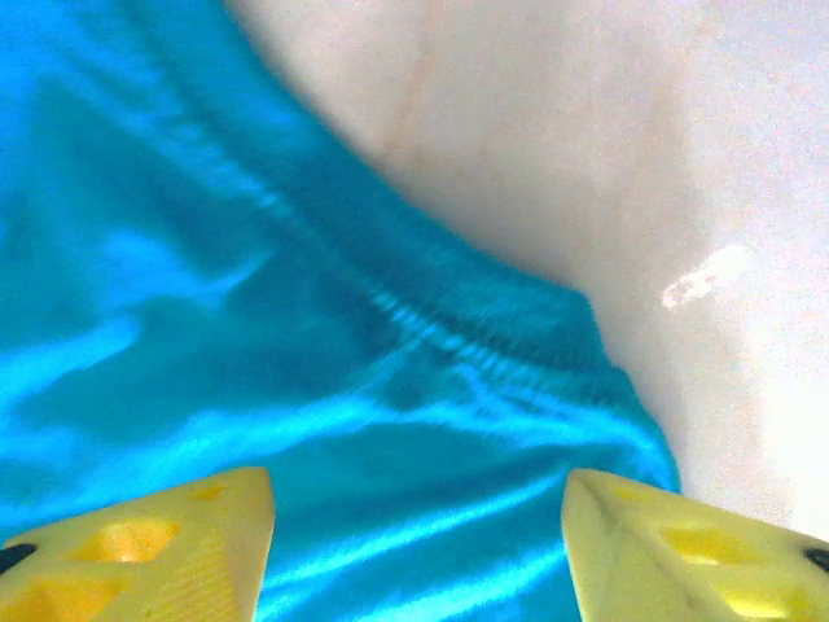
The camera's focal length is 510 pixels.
Check the distance from my fingertips to the wrinkled cloth at (226,298). Report lengths in inches. Roughly is fine.
2 inches
